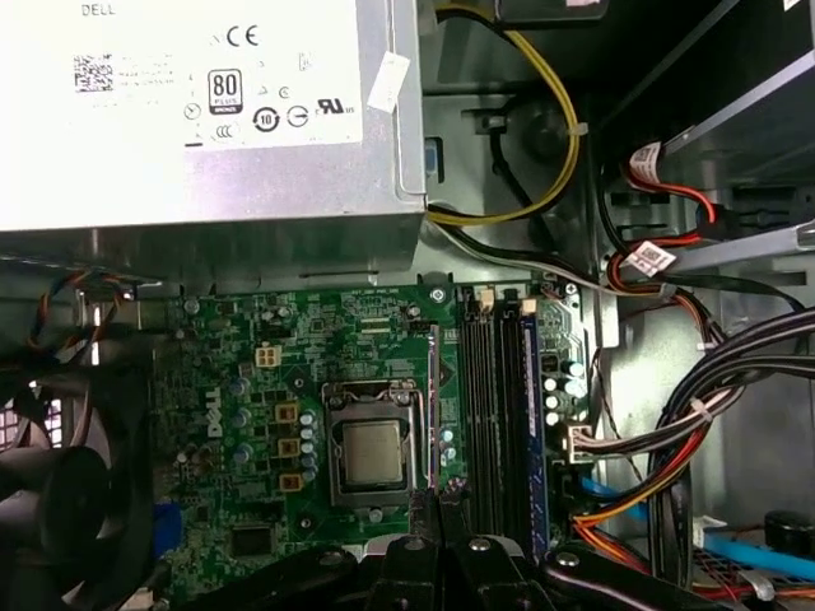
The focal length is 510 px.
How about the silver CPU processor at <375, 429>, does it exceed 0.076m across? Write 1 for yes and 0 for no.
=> 0
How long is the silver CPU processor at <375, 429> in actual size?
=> 0.068m.
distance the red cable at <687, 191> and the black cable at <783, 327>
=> 0.070m.
